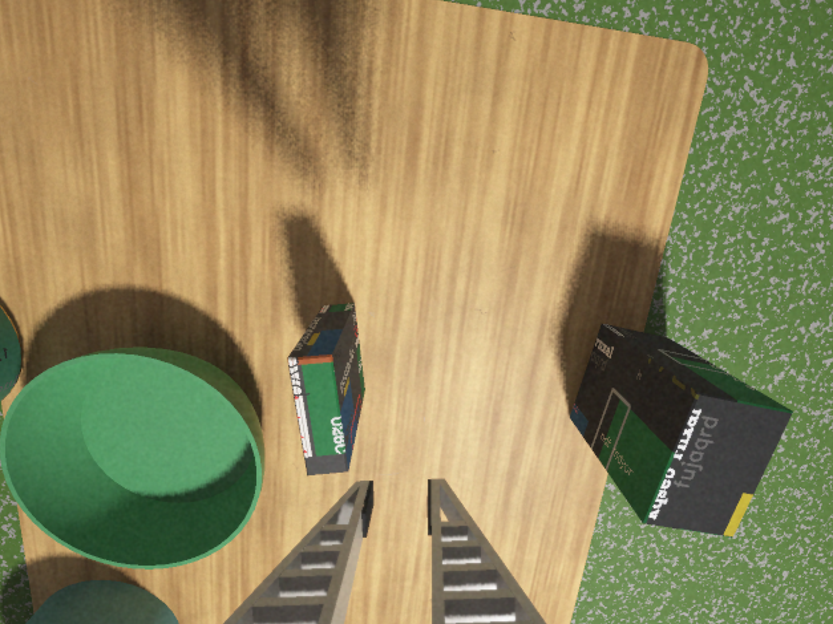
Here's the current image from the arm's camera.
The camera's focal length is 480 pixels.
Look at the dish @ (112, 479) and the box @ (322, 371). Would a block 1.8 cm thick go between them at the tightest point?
Yep.
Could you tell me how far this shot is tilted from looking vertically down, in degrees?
15°.
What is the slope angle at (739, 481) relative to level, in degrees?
0°.
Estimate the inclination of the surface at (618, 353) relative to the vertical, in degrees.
0°.
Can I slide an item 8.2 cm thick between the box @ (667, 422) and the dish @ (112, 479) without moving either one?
Yep.
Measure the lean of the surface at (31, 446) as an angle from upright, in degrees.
14°.
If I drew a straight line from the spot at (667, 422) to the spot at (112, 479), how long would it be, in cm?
30.9 cm.
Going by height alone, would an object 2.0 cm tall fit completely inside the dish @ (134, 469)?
Yep.
